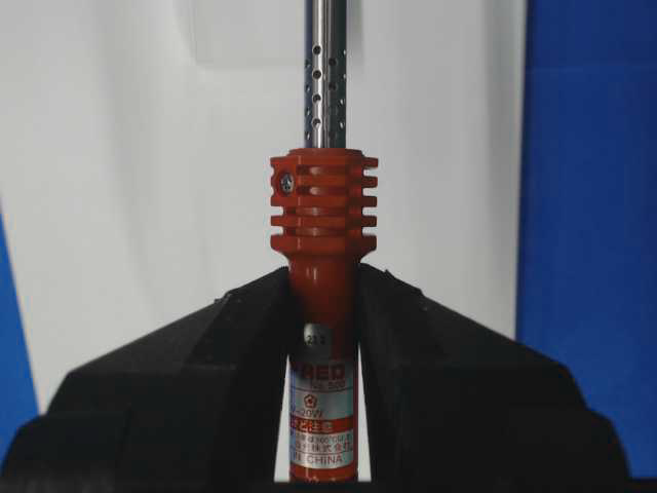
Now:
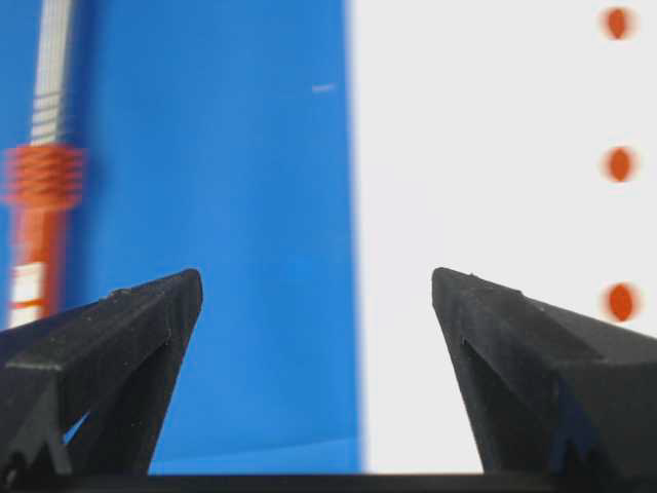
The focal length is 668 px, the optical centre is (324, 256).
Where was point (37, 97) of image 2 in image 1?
out of view
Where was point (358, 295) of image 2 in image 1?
out of view
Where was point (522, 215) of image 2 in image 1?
out of view
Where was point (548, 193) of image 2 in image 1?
out of view
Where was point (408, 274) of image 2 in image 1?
out of view
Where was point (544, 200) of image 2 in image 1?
out of view
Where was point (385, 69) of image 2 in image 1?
out of view
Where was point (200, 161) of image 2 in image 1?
out of view
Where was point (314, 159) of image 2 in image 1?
out of view
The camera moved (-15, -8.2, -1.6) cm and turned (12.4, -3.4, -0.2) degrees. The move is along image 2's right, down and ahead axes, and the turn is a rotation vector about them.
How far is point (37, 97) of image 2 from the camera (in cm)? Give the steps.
Match in image 1: out of view, so can't triangulate
Depth by eye ≈ 28.8 cm
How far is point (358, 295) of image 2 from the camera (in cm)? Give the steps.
Match in image 1: out of view, so can't triangulate
Depth by eye ≈ 30.5 cm
